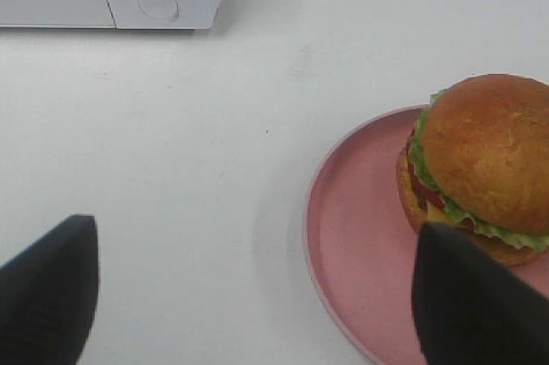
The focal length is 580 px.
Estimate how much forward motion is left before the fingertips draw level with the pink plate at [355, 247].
The approach depth from the fingertips to the pink plate at [355, 247] is about 0.221 metres.
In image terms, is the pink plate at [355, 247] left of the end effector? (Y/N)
N
